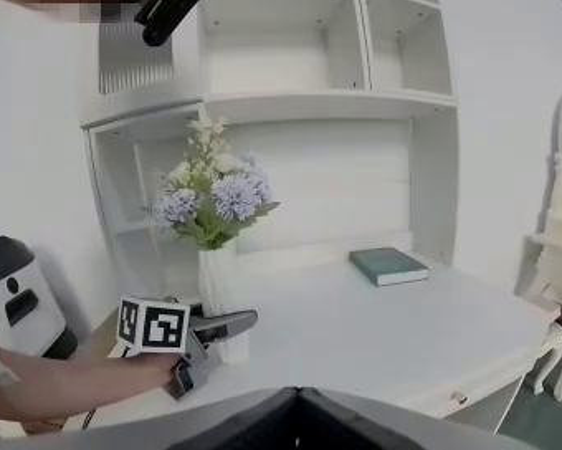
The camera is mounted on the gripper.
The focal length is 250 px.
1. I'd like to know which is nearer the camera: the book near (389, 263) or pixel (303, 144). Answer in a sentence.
The nearer to the camera, of the book near (389, 263) and pixel (303, 144), is the book near (389, 263).
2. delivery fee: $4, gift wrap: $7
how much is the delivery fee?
$4
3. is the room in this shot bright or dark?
bright and evenly lit
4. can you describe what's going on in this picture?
someone's arm reaches in from the left, with a gripper-like tool and a cube of black and white square markers near the hand, next to a white vase of purple and cream flowers. the vase stands on a white desk with shelves above it, and a green book lies further to the right.
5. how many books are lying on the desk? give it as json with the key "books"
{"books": 1}
